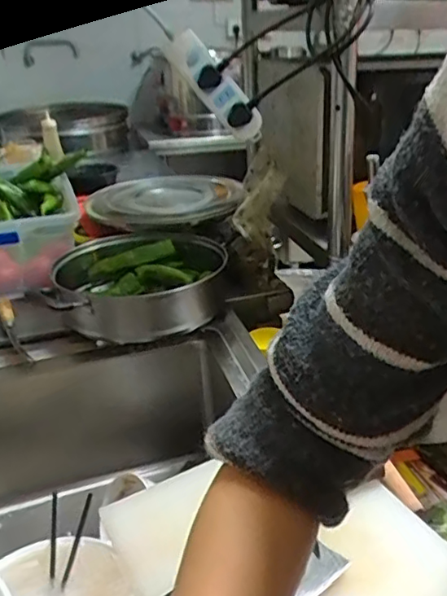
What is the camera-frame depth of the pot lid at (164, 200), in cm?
133.5
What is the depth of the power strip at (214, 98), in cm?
84.8
